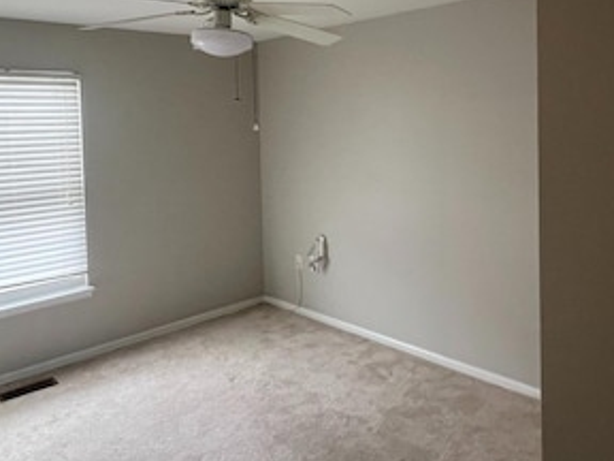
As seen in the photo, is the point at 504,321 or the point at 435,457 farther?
the point at 504,321

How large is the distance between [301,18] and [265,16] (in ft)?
3.65

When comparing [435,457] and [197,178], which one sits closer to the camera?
[435,457]

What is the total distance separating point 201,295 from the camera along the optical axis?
15.1 ft

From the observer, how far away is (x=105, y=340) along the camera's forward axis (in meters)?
4.08

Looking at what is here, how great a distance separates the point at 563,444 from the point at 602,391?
141 millimetres

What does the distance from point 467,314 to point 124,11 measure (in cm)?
293

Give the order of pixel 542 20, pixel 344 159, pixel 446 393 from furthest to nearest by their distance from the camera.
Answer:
pixel 344 159, pixel 446 393, pixel 542 20

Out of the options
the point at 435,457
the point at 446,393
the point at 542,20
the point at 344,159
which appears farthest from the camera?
the point at 344,159

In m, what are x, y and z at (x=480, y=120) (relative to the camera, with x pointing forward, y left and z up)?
(3.34, -1.08, 0.71)

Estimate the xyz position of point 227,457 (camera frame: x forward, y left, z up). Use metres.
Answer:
(2.86, 0.40, -1.07)

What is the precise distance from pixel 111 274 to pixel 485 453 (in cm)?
268

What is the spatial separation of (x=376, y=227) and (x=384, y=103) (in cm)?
92

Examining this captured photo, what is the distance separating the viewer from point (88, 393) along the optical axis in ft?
11.4

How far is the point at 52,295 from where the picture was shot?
376cm

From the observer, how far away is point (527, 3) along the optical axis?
3.01 m

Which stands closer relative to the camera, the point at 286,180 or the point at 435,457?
the point at 435,457

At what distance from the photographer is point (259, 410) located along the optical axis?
3272 millimetres

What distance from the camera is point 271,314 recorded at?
15.6 ft

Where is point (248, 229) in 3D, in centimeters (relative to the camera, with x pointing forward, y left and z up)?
(483, 53, 6)

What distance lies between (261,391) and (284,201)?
173cm

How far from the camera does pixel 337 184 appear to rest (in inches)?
167

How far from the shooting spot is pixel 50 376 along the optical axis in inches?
146
